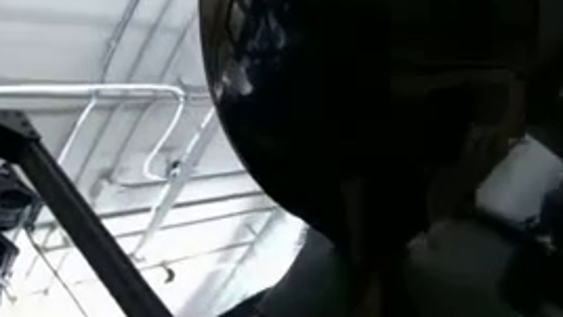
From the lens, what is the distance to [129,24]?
313.4 cm

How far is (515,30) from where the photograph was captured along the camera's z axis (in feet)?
0.28

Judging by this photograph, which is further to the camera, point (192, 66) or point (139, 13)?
point (192, 66)

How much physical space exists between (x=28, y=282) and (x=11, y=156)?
2803 millimetres

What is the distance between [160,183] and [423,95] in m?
4.03

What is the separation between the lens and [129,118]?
3535 millimetres

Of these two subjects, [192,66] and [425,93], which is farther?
[192,66]

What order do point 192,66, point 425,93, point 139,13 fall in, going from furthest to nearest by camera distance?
1. point 192,66
2. point 139,13
3. point 425,93

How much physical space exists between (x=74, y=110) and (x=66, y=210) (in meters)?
2.48

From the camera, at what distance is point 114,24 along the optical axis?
3088mm

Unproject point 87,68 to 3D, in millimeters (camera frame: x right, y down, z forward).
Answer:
(-894, -418, 3155)

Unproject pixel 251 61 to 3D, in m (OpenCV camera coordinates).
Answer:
(-0.004, -0.012, 0.087)

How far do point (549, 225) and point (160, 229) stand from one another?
417.5 cm

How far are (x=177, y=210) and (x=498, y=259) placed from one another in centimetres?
416.9

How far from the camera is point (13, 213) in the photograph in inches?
123.29

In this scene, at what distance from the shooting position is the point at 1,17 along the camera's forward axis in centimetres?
270.8

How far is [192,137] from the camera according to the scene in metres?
3.98

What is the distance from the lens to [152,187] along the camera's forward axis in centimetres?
402.8

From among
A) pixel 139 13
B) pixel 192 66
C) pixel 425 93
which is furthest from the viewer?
pixel 192 66

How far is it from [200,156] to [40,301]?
1.20m

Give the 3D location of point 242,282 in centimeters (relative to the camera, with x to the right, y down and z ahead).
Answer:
(-29.9, 95.9, 535.3)

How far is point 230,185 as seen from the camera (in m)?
4.54
